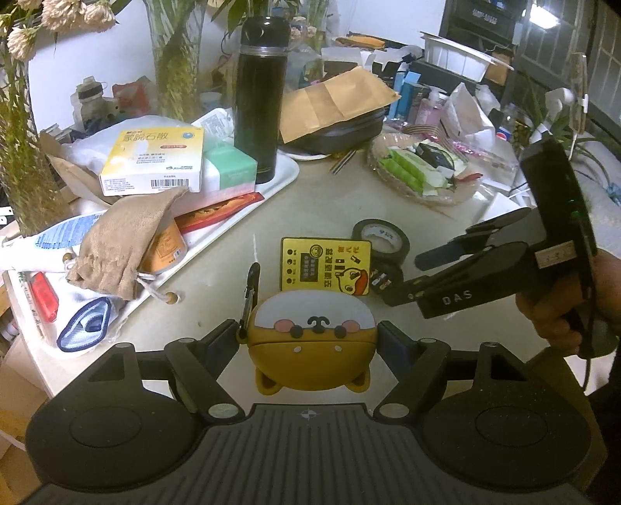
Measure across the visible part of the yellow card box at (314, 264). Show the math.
Physical size ≈ 8.4 cm
Edges: (281, 263), (369, 268)
Size in the image = sqrt((369 - 281)^2 + (268 - 263)^2) = 88 px
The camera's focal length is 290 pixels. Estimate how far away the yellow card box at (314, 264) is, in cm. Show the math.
Distance from the camera = focal length * physical size / size in the image = 290 * 8.4 / 88 = 27.7 cm
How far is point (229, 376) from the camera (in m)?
0.22
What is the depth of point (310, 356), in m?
0.13
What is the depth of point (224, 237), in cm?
33.5
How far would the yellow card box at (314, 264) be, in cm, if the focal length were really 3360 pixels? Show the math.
Distance from the camera = focal length * physical size / size in the image = 3360 * 8.4 / 88 = 320.7 cm
